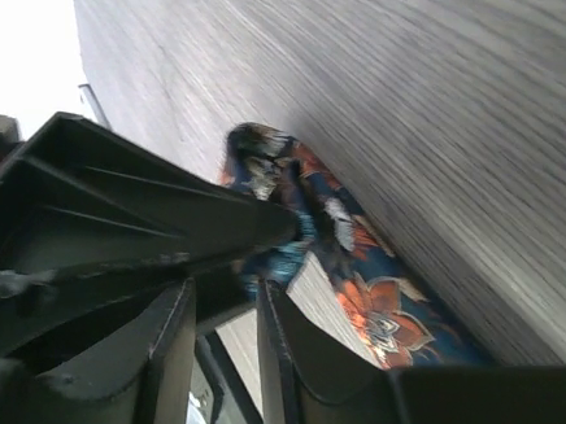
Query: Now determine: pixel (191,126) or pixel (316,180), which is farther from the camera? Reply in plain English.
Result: Out of pixel (191,126) and pixel (316,180), the one further from the camera is pixel (191,126).
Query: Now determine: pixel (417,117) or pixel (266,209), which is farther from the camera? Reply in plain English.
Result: Out of pixel (417,117) and pixel (266,209), the one further from the camera is pixel (266,209).
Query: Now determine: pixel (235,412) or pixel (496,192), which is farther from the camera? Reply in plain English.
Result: Out of pixel (235,412) and pixel (496,192), the one further from the camera is pixel (235,412).
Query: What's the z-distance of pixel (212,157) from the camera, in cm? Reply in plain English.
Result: In camera coordinates, pixel (212,157) has a depth of 26.7 centimetres.
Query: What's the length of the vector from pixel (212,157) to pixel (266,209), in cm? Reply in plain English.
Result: distance from pixel (212,157) to pixel (266,209) is roughly 12.0 centimetres
